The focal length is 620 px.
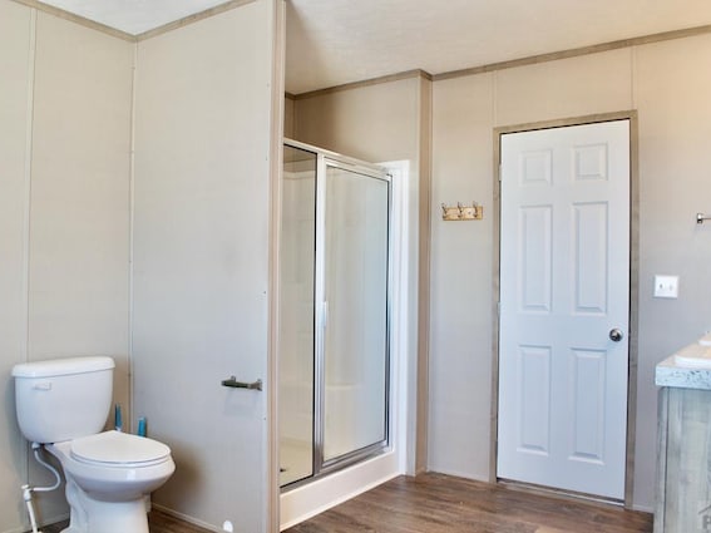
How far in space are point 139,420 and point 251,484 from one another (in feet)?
2.47

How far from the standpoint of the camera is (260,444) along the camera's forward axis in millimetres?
2699

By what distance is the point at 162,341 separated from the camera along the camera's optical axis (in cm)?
307

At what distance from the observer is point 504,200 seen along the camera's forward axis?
11.7ft

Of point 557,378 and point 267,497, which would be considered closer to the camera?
point 267,497

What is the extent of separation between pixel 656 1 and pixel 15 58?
2832 millimetres

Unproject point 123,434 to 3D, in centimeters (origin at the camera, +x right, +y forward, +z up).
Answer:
(-104, 275, -75)

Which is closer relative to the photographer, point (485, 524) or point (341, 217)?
point (485, 524)

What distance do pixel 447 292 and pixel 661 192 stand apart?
1.27m

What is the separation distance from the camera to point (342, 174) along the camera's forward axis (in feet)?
11.4

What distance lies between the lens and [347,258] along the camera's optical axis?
359 centimetres

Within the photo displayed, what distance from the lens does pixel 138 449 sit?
2512 mm

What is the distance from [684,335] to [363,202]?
182cm

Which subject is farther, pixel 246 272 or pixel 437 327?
pixel 437 327

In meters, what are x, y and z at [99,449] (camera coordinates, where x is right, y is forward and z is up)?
(-1.04, 2.50, -0.74)

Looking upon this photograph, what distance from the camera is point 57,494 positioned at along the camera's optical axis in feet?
9.39

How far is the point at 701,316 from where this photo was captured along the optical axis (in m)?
3.01

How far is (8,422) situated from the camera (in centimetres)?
270

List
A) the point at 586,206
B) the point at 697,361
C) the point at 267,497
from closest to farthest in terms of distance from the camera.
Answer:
the point at 697,361
the point at 267,497
the point at 586,206

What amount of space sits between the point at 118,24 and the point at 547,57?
2251 millimetres

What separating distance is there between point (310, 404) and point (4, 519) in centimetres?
148

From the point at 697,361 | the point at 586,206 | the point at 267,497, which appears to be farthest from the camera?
the point at 586,206

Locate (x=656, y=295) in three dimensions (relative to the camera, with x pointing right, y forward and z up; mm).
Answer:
(1500, 3113, -144)
